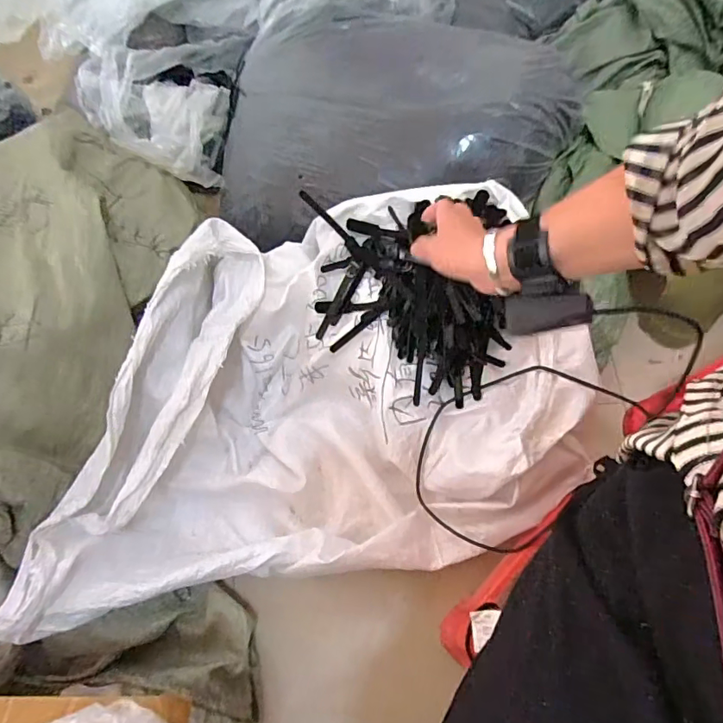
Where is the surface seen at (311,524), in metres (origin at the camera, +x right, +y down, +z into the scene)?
(-0.068, 0.224, 0.666)

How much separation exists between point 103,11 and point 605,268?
1007 millimetres

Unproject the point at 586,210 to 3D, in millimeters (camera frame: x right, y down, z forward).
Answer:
(169, -113, 369)

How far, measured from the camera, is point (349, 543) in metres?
0.63

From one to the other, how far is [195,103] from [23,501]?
66.0 centimetres

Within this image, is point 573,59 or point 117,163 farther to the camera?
point 573,59

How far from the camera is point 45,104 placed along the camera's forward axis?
1117mm

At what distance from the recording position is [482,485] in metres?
0.59

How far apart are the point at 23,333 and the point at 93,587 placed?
0.30 m

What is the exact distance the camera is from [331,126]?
802 millimetres

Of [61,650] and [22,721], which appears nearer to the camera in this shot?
[22,721]

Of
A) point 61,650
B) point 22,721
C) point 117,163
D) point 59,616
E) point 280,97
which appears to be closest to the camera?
point 22,721

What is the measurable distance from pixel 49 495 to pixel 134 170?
464 millimetres

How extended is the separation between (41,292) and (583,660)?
65.3 centimetres

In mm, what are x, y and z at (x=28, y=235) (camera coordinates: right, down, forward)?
(-393, -148, 595)

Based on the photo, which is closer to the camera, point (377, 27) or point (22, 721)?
point (22, 721)

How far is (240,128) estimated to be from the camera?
873 millimetres

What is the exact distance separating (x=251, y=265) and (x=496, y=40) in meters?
0.57

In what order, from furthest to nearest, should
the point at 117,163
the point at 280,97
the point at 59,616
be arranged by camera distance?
the point at 280,97 > the point at 117,163 > the point at 59,616

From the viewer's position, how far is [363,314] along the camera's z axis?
65.0 centimetres

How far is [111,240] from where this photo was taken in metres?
0.63

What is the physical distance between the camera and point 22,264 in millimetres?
594

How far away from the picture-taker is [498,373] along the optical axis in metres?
0.62
